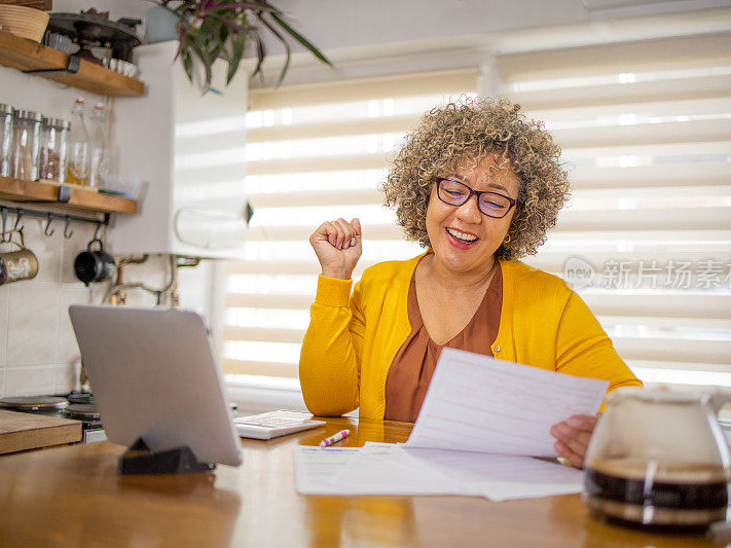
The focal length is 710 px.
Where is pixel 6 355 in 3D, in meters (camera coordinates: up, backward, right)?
(-0.27, -2.36, -1.18)

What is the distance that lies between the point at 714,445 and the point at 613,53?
2044mm

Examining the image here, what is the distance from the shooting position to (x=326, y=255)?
1.60 meters

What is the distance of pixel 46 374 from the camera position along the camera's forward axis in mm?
2508

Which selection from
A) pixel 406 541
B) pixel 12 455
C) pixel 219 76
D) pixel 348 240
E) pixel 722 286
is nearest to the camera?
pixel 406 541

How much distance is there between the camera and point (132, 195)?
2576 mm

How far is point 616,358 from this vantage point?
142cm

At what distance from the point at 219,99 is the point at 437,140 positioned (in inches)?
52.8

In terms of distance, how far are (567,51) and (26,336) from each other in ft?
6.96

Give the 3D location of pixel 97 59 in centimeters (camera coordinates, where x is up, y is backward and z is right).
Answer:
(75, -250, -93)

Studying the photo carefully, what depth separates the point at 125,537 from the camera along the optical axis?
28.1 inches

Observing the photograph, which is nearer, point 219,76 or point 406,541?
point 406,541

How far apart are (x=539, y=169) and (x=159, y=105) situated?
1.52m

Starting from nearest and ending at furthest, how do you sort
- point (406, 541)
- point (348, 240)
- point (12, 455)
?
point (406, 541) → point (12, 455) → point (348, 240)

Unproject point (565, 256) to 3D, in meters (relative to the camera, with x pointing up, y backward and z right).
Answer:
(0.06, -2.51, 0.71)

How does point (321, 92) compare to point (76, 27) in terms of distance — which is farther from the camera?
point (321, 92)

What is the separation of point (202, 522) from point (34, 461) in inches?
15.6

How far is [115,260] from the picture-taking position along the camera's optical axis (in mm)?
2764

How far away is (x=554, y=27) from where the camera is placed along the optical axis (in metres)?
2.42

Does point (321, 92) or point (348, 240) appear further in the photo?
point (321, 92)

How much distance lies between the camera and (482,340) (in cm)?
161

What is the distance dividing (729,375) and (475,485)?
5.86ft

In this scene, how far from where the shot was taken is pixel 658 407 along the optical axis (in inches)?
28.2
